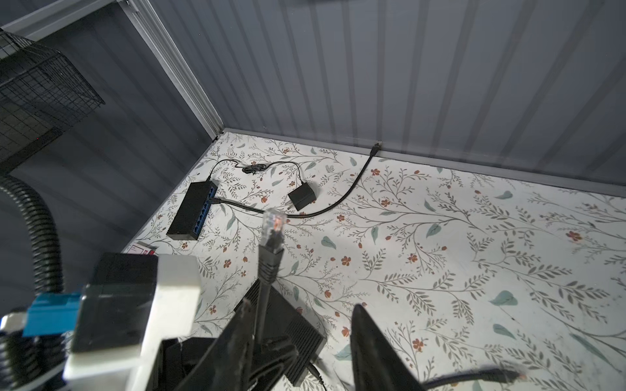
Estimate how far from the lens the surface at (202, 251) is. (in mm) Around 476 mm.
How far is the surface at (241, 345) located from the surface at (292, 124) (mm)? Around 583 mm.
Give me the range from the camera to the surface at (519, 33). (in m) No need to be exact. Around 0.28 m.
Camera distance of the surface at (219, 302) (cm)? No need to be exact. Around 40 cm.
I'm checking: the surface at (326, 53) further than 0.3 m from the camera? Yes.
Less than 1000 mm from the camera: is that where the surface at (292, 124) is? Yes.
